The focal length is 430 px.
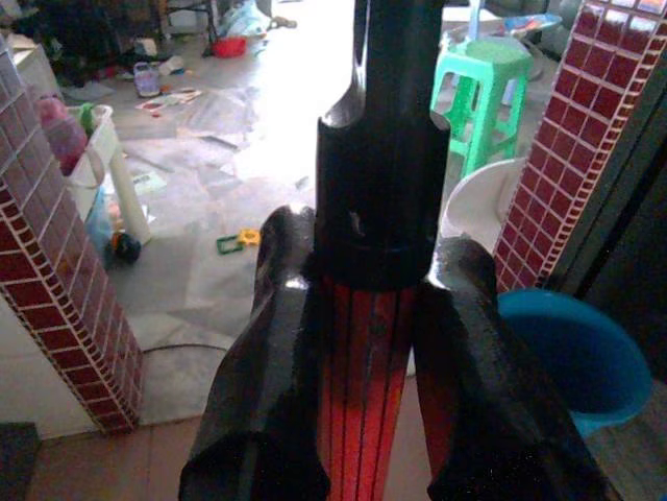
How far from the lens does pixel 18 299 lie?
1.914 feet

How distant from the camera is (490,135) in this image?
1474 millimetres

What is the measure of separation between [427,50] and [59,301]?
2.248 feet

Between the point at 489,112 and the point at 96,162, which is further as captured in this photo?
the point at 489,112

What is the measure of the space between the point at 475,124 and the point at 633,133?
790 mm

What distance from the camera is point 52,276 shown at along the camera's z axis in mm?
580

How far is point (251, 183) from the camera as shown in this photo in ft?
4.984

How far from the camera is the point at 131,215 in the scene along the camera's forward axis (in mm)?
1176

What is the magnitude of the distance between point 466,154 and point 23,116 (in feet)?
4.245

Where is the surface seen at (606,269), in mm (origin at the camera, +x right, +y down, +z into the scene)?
(557, 41, 879)

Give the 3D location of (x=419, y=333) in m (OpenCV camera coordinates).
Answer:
(0.016, 0.016, 0.083)

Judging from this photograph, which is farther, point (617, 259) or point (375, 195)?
point (617, 259)

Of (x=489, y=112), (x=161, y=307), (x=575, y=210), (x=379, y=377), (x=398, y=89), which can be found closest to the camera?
(x=398, y=89)

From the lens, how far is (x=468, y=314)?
6.8 centimetres

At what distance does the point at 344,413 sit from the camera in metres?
0.100

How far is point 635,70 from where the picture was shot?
2.097ft

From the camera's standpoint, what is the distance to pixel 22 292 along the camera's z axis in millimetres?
578

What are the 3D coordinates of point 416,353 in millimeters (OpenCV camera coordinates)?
(16, 21, 87)

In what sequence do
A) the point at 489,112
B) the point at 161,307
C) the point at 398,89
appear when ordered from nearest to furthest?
1. the point at 398,89
2. the point at 161,307
3. the point at 489,112

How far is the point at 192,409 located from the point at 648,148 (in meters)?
0.981

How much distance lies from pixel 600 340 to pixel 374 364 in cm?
84.1

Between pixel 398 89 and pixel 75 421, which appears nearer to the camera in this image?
pixel 398 89

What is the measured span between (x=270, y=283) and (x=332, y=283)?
0.46 inches
